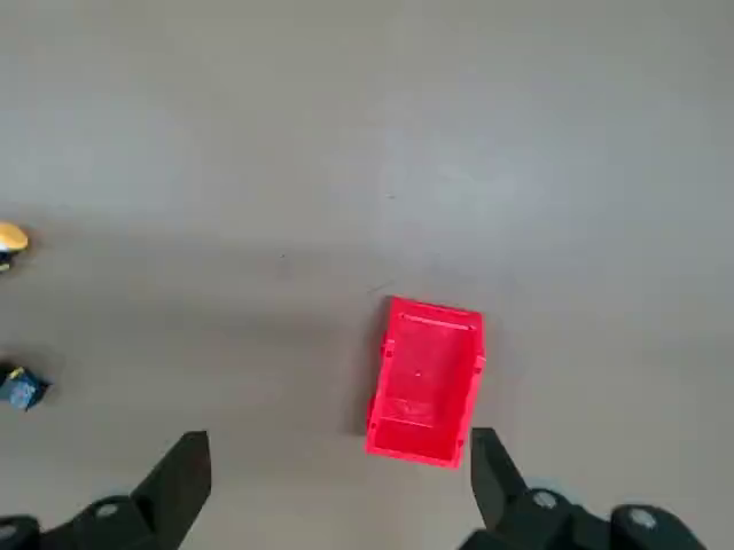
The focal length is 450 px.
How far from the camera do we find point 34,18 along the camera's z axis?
0.521 m

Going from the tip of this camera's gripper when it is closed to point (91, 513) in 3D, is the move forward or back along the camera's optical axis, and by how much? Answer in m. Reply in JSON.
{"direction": "back", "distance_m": 0.059}

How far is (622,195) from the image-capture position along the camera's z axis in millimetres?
536

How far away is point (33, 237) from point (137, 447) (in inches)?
12.02

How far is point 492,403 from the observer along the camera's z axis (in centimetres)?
57.8

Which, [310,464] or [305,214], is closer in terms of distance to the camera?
[305,214]

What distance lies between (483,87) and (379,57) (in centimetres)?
12.8

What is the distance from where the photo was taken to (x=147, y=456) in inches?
23.61

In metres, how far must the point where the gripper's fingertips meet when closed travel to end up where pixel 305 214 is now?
0.419

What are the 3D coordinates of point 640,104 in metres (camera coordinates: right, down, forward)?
(0.321, -0.204, 0.520)

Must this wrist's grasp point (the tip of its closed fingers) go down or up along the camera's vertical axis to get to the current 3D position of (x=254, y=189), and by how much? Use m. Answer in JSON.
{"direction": "up", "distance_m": 0.162}

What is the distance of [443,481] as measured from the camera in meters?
0.596

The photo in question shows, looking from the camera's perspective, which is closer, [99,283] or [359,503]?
[99,283]

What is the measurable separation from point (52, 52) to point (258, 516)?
0.646 m

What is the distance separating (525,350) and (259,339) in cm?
34.2

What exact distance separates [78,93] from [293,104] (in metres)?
0.261

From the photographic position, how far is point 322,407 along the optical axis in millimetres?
584

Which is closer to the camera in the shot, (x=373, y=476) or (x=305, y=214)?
(x=305, y=214)

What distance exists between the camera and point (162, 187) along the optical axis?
1.793ft

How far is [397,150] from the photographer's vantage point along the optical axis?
0.534 meters

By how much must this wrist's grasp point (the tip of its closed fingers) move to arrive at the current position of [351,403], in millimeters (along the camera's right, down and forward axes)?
(-14, 112, 427)

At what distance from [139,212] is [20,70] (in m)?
0.214

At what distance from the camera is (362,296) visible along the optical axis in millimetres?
561

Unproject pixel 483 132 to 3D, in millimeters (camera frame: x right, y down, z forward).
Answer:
(137, -173, 529)

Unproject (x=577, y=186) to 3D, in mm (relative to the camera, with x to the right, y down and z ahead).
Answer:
(253, -110, 535)
